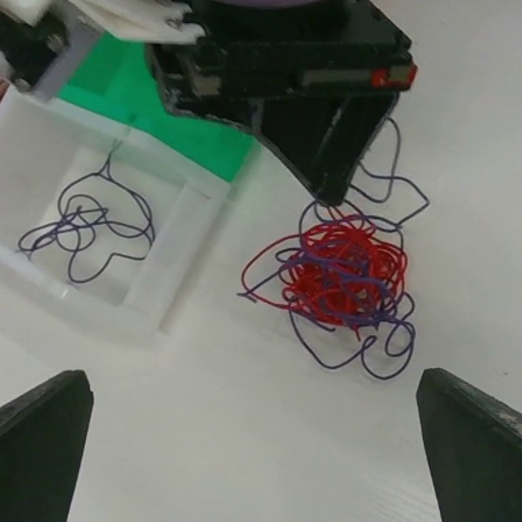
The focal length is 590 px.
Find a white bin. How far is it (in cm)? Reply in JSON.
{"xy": [48, 142], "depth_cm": 46.8}
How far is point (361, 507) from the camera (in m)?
0.35
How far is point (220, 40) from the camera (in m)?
0.21
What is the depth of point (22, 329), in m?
0.48
